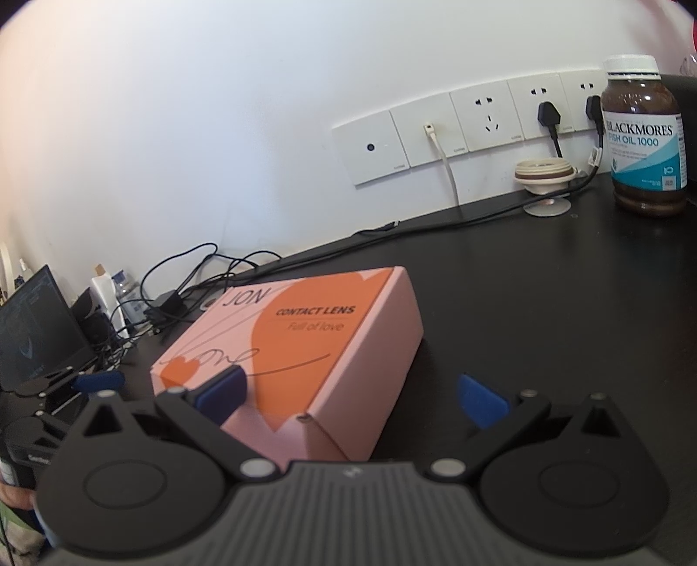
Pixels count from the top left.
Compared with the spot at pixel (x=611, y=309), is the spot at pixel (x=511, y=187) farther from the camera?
Yep.

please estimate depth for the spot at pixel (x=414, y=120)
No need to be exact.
38 cm.

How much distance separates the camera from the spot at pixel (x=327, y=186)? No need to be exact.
46 cm.

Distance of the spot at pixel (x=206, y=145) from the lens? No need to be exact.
45 cm.

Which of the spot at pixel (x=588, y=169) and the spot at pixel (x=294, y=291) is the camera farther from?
The spot at pixel (x=588, y=169).

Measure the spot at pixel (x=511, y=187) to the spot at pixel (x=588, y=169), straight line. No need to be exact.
13 cm.

